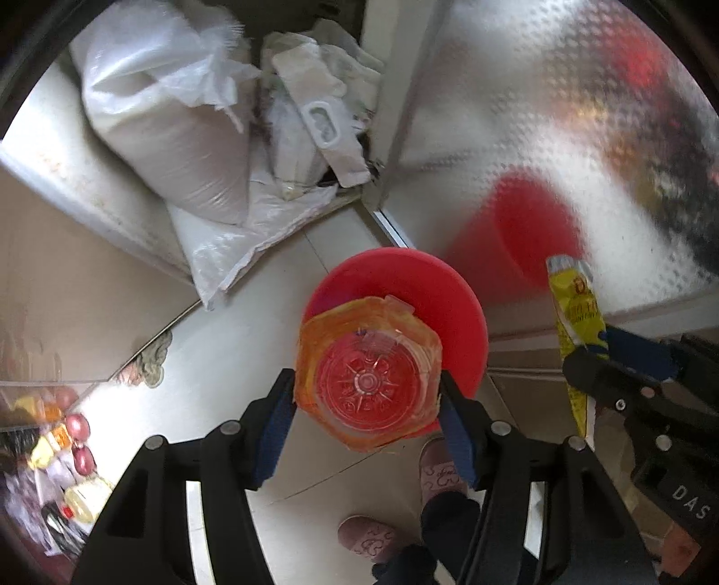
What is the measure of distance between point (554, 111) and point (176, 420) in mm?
766

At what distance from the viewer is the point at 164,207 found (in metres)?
0.36

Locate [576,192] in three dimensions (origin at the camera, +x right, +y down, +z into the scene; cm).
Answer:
(16.8, -8.6, 15.6)

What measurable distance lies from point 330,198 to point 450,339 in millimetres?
296

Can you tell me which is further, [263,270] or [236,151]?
[263,270]

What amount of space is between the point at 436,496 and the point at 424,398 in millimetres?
515

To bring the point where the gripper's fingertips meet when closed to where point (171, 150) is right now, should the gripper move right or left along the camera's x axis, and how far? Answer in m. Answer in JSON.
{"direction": "left", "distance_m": 0.213}

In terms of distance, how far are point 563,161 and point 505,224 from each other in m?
0.11

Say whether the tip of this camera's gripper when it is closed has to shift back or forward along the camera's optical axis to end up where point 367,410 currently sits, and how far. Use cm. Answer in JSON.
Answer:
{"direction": "back", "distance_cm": 4.5}

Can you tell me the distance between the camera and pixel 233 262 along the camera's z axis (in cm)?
40.0

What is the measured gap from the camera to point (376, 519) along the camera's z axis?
473 mm

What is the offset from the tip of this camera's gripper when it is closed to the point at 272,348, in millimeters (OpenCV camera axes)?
(-183, 59, 394)

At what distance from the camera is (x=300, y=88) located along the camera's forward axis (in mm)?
265

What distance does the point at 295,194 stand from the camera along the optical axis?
16.56 inches

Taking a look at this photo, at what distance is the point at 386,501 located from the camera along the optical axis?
19.15 inches

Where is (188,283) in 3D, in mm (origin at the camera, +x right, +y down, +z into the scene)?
(-284, -30, 380)

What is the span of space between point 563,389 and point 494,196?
0.864ft

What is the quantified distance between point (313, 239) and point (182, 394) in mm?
454

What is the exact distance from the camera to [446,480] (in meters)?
0.46

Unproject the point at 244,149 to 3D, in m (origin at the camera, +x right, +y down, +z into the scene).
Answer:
(-0.174, -0.222, 0.330)

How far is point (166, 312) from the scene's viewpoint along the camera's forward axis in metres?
0.41

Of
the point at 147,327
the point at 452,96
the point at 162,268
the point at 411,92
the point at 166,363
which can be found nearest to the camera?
the point at 452,96

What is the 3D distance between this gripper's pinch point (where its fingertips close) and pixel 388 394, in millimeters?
45

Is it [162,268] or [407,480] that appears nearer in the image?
[162,268]

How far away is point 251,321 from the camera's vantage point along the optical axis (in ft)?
1.73

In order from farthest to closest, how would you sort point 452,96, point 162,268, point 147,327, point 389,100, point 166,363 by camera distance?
point 166,363, point 147,327, point 162,268, point 389,100, point 452,96

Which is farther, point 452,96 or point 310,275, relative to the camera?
point 310,275
